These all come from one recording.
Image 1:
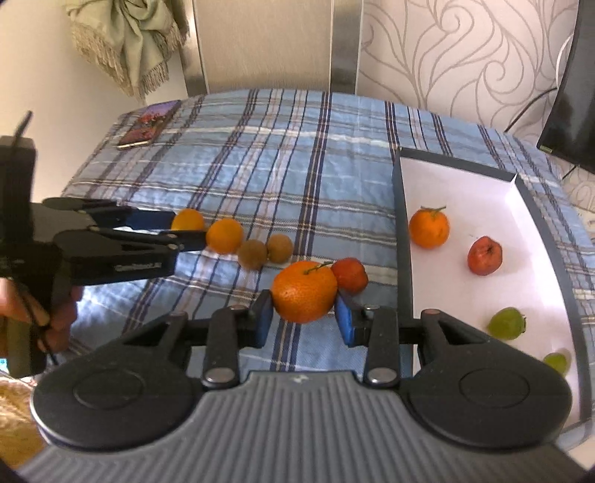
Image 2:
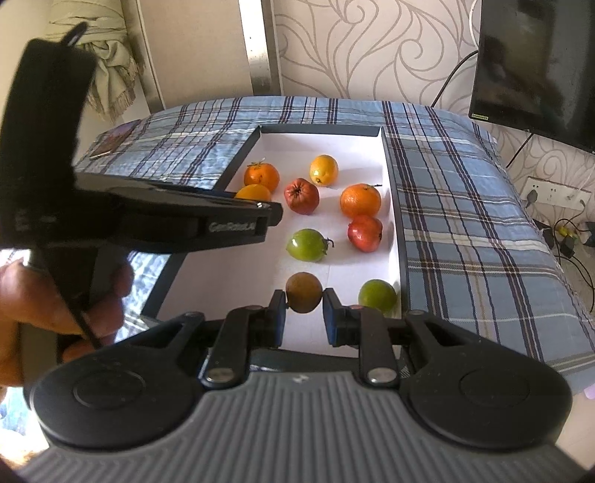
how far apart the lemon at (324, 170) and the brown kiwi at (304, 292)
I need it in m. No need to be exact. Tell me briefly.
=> About 0.19 metres.
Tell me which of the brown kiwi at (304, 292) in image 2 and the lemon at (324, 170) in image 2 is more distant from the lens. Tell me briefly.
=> The more distant is the lemon.
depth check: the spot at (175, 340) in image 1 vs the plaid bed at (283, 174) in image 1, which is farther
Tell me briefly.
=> The farther one is the plaid bed at (283, 174) in image 1.
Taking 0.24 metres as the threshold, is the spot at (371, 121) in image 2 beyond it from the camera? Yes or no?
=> Yes
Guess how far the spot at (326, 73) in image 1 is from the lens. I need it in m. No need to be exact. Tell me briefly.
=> The camera is 0.49 metres from the spot at (326, 73) in image 1.
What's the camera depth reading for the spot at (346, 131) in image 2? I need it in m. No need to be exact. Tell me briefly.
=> Around 0.35 metres.
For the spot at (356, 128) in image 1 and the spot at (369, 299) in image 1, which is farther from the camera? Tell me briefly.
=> The spot at (356, 128) in image 1 is the farther one.
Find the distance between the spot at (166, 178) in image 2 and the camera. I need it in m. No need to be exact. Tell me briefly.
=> Its depth is about 0.36 metres.
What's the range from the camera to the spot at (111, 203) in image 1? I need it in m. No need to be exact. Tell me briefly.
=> About 0.21 metres from the camera.
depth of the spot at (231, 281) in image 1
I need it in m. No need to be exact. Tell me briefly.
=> About 0.23 metres.
